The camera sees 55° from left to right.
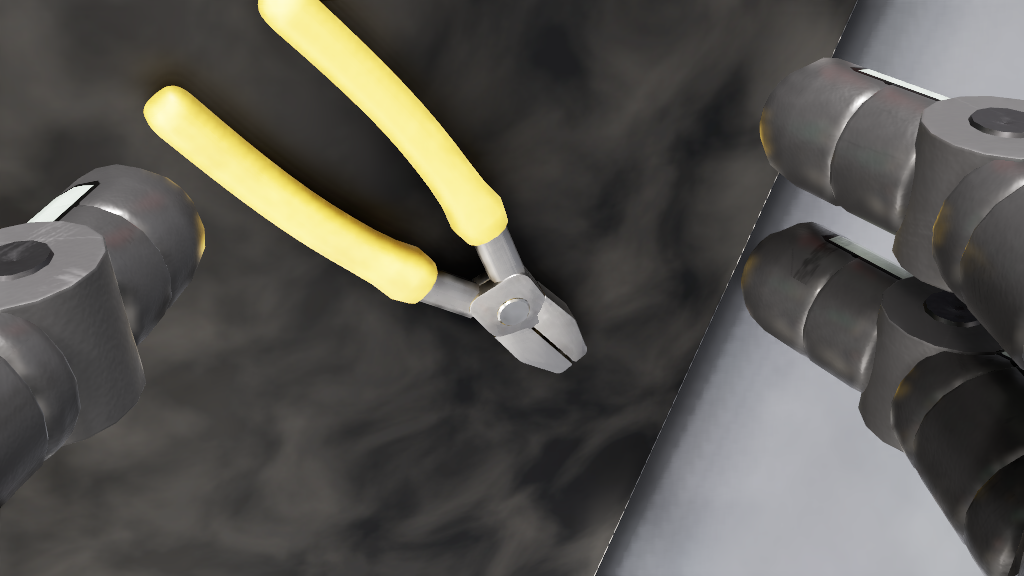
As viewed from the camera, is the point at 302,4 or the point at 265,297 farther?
the point at 265,297

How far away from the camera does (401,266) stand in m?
0.30

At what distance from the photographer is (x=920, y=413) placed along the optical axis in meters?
0.10

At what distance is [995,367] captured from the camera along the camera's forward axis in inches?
4.05

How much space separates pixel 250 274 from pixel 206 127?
0.06 metres

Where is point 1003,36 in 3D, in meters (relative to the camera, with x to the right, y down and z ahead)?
(0.143, -0.073, 0.283)

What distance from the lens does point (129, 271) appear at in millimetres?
110

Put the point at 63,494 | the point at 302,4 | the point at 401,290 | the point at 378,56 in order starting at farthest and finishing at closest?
the point at 63,494
the point at 401,290
the point at 378,56
the point at 302,4

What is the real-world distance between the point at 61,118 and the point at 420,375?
151 mm

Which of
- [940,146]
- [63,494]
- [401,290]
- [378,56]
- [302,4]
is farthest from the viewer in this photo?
[63,494]

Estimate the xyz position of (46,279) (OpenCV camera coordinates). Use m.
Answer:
(-0.047, -0.001, 0.099)

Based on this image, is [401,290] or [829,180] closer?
[829,180]

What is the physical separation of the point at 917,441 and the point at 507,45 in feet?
0.66

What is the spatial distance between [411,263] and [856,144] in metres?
0.20

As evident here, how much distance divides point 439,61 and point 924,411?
0.651 feet

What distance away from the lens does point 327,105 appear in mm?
273

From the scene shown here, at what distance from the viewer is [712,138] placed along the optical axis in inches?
12.96

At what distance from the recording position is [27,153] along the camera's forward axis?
0.826ft

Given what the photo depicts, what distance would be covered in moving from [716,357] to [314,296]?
18.2 cm

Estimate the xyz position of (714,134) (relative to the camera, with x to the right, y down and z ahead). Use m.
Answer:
(0.068, -0.052, 0.328)

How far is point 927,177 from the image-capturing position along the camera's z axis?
100mm

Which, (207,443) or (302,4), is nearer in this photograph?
(302,4)

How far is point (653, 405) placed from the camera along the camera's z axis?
411 mm
